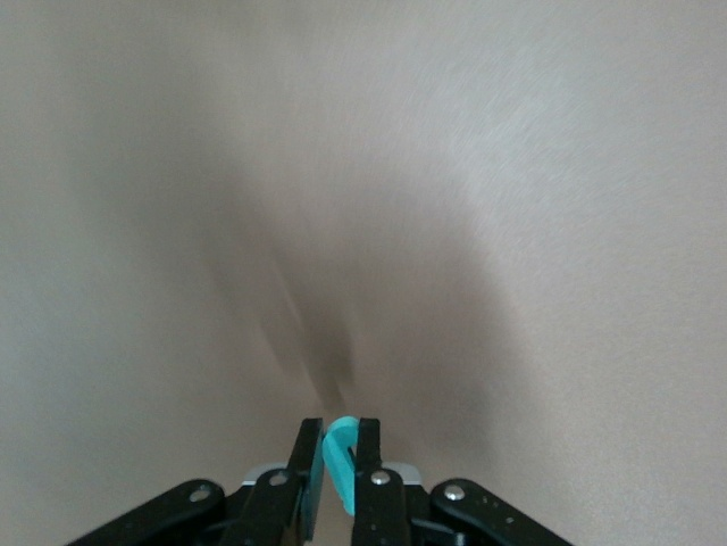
Prompt: i need the depth for the point at (230, 17)
Give it in millimeters. Answer in JSON.
Response: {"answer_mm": 167}

Prompt: Depth reading at the point at (133, 249) (millimeters)? Answer in JSON.
Response: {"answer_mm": 187}

Prompt: distance camera the point at (516, 457)
Give it in millimeters. Answer in JSON.
Response: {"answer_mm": 179}

